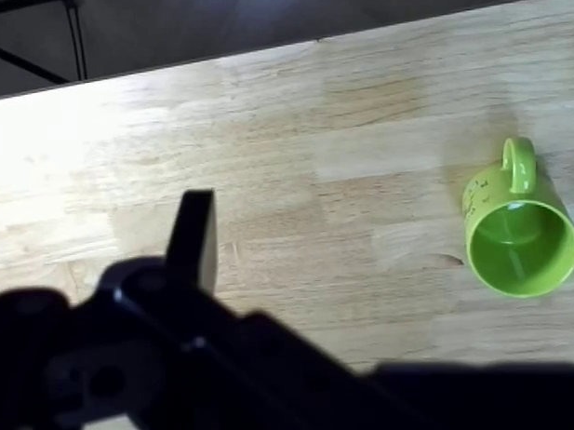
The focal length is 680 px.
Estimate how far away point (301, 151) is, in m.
0.660
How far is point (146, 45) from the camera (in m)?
1.446
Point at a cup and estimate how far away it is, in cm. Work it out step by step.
Pixel: (517, 248)
Edges: (482, 169), (546, 293)
Span in pixels = √((546 - 482)² + (293 - 169)²) = 140 px
Physical span ≈ 11.8 cm
Depth = focal length × physical span / span in pixels = 680 × 11.8 / 140 = 57.3 cm
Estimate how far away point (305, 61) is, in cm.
63.4
